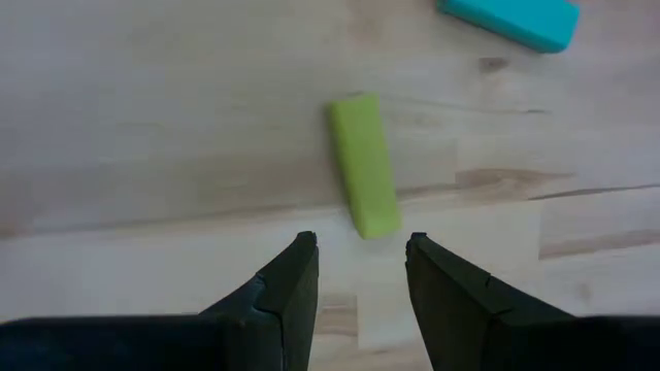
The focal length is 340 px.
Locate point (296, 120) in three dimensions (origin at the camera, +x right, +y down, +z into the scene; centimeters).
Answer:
(-1.9, -3.6, 17.5)

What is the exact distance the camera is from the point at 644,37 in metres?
0.206

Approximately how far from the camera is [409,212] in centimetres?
20.0

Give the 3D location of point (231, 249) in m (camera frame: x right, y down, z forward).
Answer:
(-0.056, 0.034, 0.184)

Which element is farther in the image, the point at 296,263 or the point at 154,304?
the point at 154,304

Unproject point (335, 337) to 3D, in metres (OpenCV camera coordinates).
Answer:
(0.002, 0.093, 0.209)

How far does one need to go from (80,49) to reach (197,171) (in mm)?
74

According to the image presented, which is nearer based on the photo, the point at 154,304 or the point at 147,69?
the point at 147,69

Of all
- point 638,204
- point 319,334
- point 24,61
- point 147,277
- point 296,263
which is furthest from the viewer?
point 638,204

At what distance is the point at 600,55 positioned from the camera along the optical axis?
202mm

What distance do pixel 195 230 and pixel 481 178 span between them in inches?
6.66

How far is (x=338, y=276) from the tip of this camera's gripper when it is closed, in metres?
0.097

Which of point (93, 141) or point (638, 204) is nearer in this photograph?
point (93, 141)

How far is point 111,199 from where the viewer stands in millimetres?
166

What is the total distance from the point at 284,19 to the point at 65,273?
17.1 cm

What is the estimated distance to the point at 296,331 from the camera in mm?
70

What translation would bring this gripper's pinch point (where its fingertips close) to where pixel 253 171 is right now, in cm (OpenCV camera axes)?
(-5.2, -2.8, 6.7)

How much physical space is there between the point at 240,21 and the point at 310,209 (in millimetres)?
102

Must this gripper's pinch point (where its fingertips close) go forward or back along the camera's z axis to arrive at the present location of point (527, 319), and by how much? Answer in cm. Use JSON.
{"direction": "back", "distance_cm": 5.4}

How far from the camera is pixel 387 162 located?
0.581 ft

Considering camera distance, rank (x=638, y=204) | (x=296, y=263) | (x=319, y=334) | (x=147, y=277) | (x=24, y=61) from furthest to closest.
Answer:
(x=638, y=204), (x=319, y=334), (x=147, y=277), (x=24, y=61), (x=296, y=263)

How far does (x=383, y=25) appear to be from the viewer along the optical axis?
6.83 inches

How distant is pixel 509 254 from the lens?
0.221 metres

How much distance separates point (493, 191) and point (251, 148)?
0.489 feet

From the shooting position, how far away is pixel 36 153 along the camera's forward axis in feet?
0.510

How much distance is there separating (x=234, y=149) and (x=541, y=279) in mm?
222

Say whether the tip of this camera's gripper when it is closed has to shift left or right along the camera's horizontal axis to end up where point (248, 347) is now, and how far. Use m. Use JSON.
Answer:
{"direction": "left", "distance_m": 0.021}
